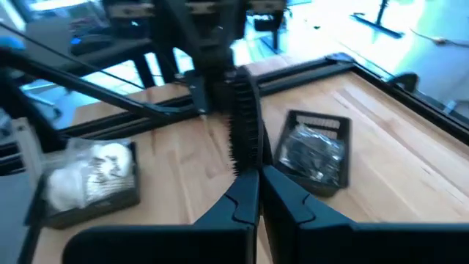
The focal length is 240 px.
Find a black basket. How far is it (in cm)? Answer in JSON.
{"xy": [333, 125], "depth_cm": 43.7}
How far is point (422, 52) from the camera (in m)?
2.304
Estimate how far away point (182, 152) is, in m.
0.472
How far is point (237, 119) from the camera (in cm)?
11.9
